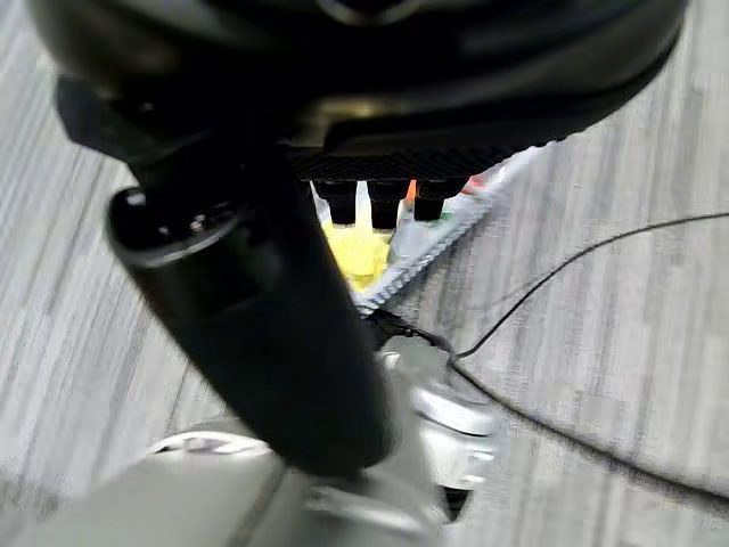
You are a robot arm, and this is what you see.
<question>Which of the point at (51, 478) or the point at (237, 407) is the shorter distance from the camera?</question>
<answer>The point at (237, 407).</answer>
